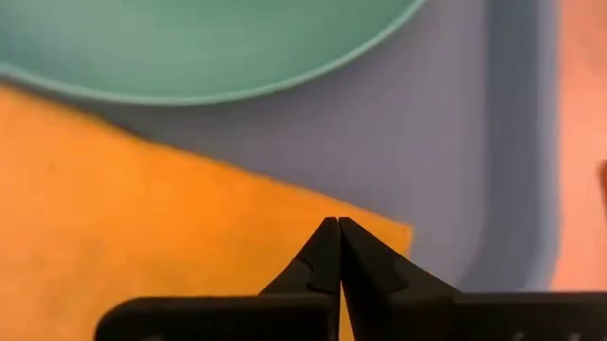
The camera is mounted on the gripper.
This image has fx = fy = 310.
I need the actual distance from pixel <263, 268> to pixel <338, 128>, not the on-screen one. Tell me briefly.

About 7.0 centimetres, straight-line.

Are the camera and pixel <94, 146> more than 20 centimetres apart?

No.

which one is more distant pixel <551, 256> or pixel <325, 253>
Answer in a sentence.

Pixel <551, 256> is deeper.

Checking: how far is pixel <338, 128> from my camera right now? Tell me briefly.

14.3 centimetres, roughly.

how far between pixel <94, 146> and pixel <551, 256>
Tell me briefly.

roughly 21.6 centimetres

